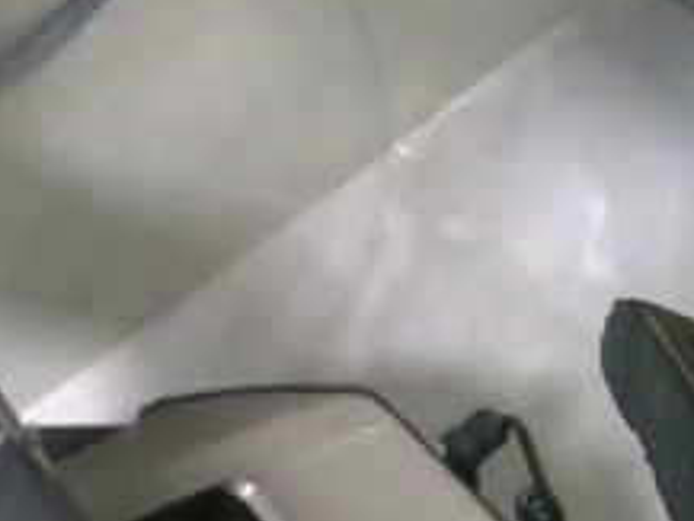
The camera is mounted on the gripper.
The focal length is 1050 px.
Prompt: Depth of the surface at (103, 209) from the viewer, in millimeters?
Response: 897 mm.

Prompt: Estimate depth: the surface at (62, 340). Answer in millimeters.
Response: 981 mm.

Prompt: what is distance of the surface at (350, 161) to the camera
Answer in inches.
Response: 40 in.

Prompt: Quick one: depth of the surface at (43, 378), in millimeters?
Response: 1002 mm.

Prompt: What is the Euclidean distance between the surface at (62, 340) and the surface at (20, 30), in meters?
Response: 0.34 m.

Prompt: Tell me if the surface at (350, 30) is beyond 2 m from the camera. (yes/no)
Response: No.

